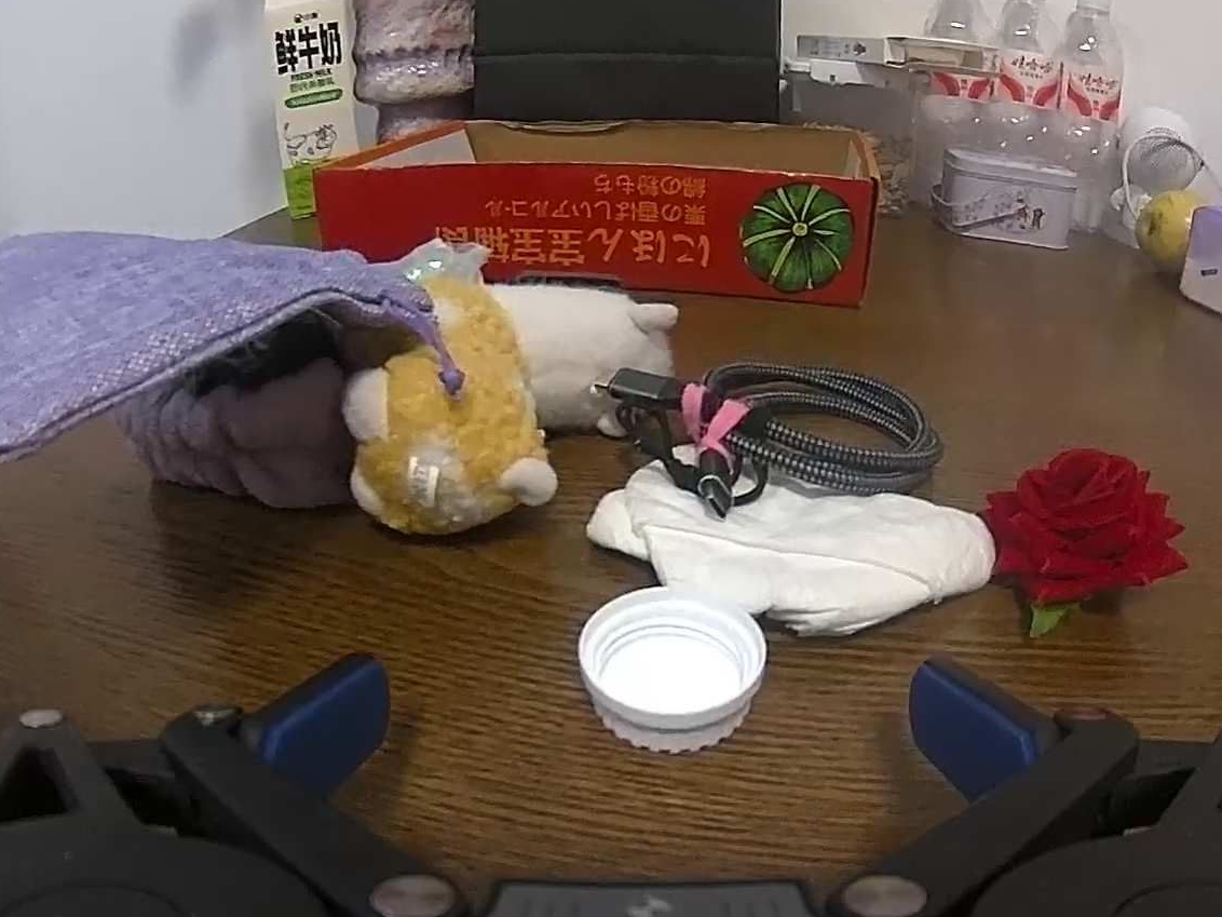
<question>Scrolling through this picture from its upper end, which of the yellow plush toy or the white plastic bottle cap at (670, 661) do you come across first?</question>
<answer>The yellow plush toy</answer>
<question>If the yellow plush toy were turned to face the white plastic bottle cap at (670, 661), would it be facing to the left or right in the photo?</question>
<answer>Right</answer>
<question>After a vertical flip of this frame, where would the purple knitted cloth at (46, 329) appear: right or left?</question>
<answer>Left</answer>
<question>If the white plastic bottle cap at (670, 661) slides right in the image, does the sideways gap between it and the yellow plush toy get smaller?</question>
<answer>No</answer>
